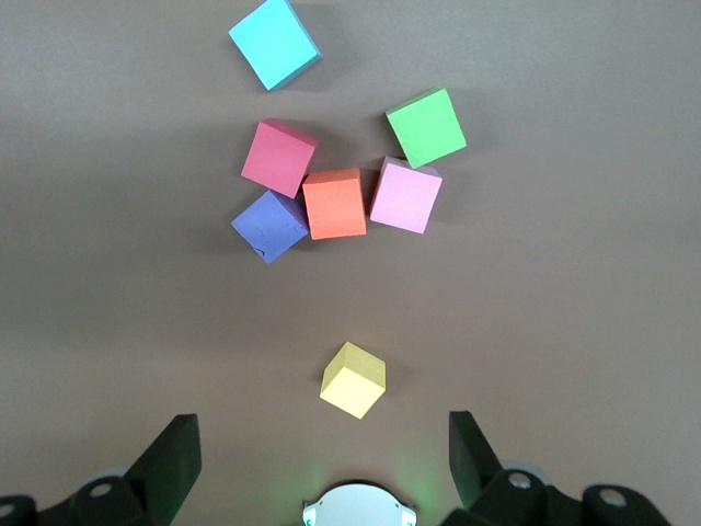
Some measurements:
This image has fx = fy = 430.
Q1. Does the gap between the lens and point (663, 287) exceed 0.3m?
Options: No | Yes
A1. Yes

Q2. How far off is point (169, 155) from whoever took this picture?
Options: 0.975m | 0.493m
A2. 0.493m

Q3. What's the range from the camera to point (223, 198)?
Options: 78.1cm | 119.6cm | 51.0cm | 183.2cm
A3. 51.0cm

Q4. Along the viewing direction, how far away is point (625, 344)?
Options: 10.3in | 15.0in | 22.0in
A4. 22.0in

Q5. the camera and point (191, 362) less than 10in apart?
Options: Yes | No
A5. No

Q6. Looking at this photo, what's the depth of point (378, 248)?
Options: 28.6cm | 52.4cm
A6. 52.4cm

